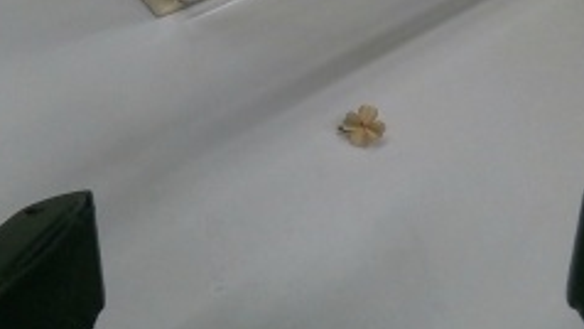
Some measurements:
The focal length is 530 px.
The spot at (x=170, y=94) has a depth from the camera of 178 mm.
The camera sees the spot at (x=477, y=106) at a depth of 181 mm.
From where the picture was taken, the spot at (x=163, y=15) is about 200 mm away.
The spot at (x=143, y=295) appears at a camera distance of 137 mm.
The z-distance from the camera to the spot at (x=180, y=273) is 141 mm.
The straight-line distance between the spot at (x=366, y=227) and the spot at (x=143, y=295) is 64 mm.
